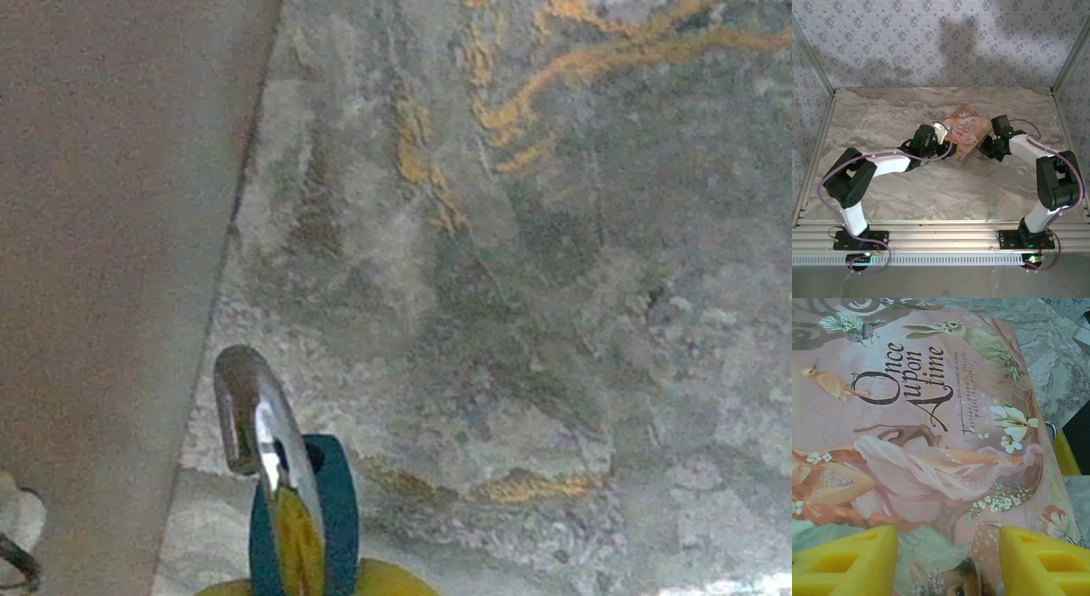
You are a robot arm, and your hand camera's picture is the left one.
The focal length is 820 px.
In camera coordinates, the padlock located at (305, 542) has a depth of 8 centimeters.
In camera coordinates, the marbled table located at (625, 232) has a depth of 11 centimeters.
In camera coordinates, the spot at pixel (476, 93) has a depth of 11 centimeters.
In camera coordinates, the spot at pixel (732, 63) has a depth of 10 centimeters.
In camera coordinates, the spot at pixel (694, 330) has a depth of 11 centimeters.
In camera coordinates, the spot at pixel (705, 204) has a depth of 10 centimeters.
